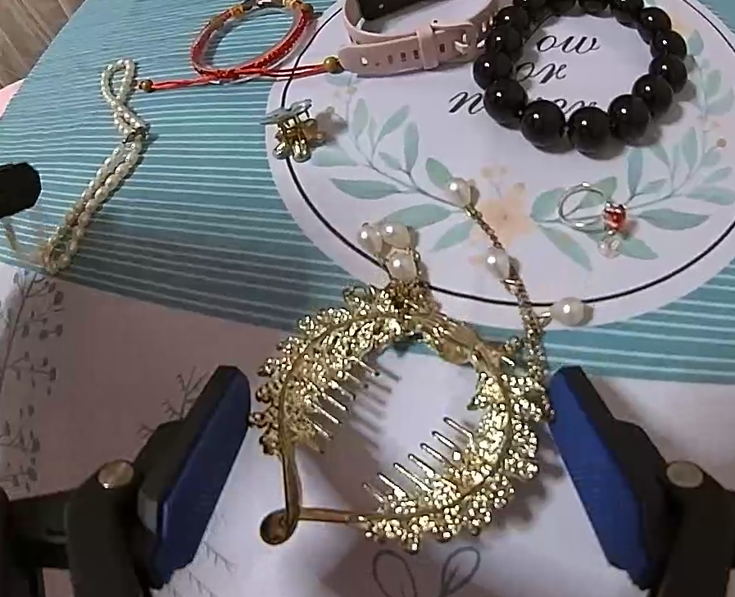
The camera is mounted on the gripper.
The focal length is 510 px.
If you stretched a string from the gold hair comb at column 406, row 414 straight to the point at column 695, row 429, how long would it be, in inches? No need to be exact. Number only. Answer: 3
If you stretched a string from the point at column 578, row 254 straight to the point at column 82, row 18, how long would it be, in inches? No need to be exact. Number only. Answer: 14
If you stretched a string from the point at column 283, row 237 straight to the point at column 433, row 275, how long would it be, in inches? No need to be exact. Number only. Answer: 2
Which is the more distant of the point at column 82, row 18 and the gold hair comb at column 406, row 414? Answer: point at column 82, row 18
quick check: the point at column 648, row 319 or the point at column 283, row 237 closer to cam? Answer: point at column 648, row 319
Depth-wise, which is further back, the point at column 555, row 371 or the point at column 578, row 254? Answer: point at column 578, row 254
Which object, the point at column 433, row 275 or the point at column 695, row 429, has more distance to the camera? Answer: point at column 433, row 275
